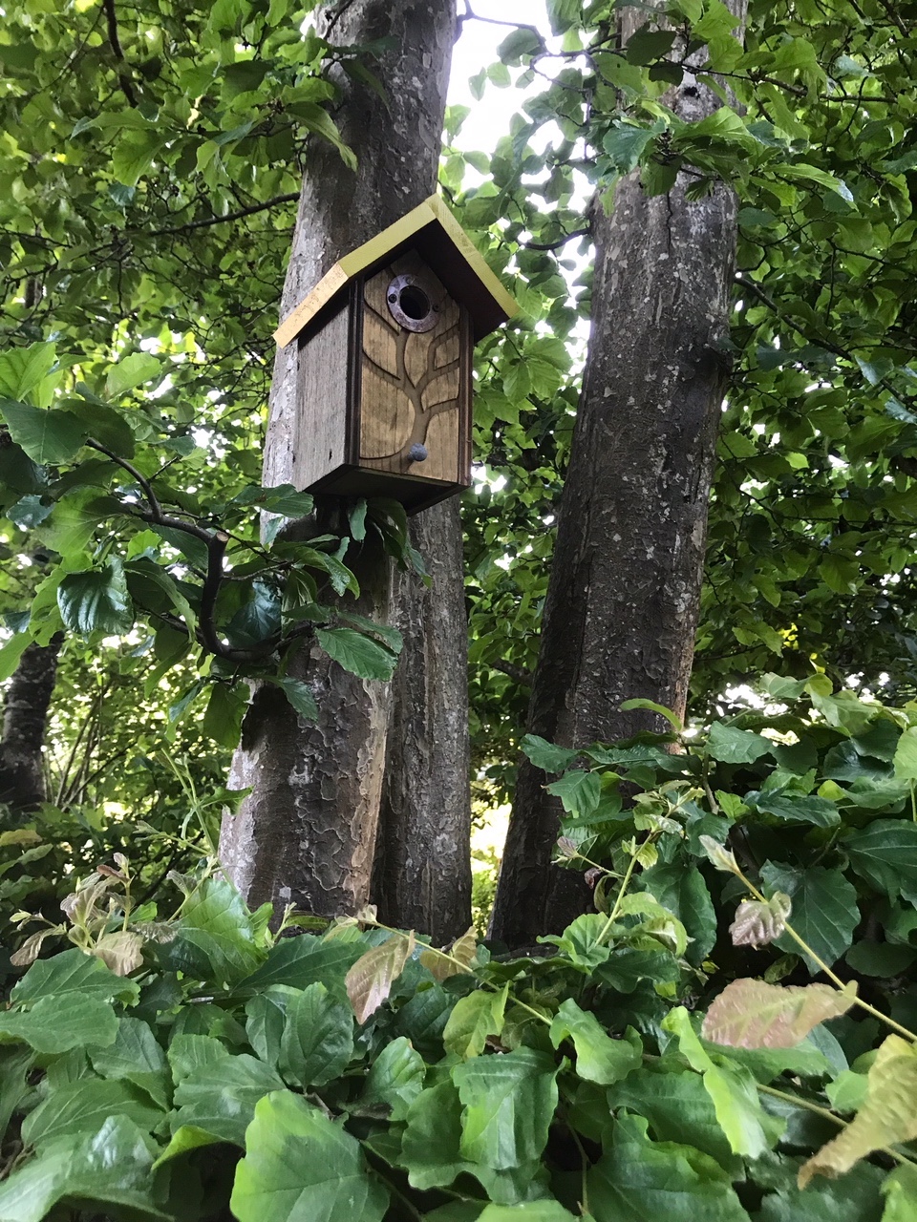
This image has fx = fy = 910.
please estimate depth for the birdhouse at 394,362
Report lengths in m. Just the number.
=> 0.800
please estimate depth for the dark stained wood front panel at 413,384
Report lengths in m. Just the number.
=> 0.807
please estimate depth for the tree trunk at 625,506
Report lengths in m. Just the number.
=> 0.948
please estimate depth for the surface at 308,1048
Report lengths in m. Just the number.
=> 0.385
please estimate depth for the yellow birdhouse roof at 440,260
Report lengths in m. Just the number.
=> 0.828
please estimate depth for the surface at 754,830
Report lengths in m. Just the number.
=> 0.500
